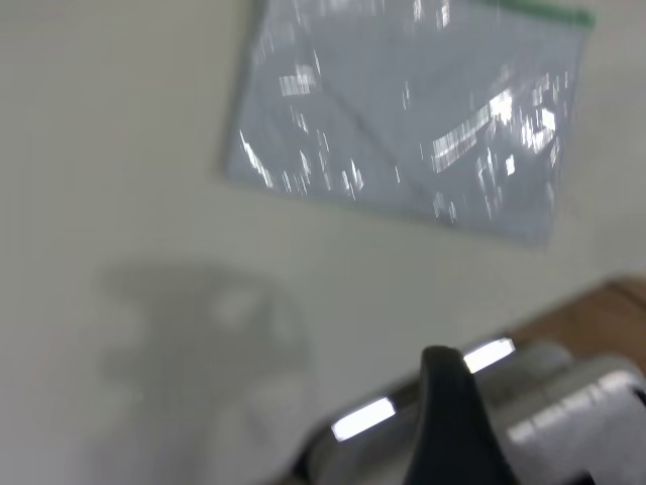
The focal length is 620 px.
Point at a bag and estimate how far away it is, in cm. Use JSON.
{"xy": [405, 110], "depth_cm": 56.4}
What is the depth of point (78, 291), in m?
0.50
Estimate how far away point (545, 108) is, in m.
0.58
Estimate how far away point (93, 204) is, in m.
0.51
